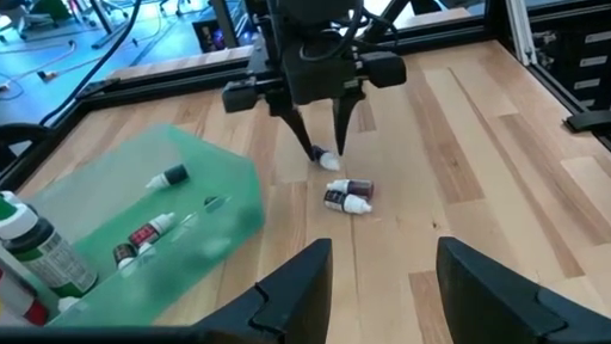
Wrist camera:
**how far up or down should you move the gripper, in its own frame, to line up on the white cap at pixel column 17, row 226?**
0.075 m down

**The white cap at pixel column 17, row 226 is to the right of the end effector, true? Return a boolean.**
false

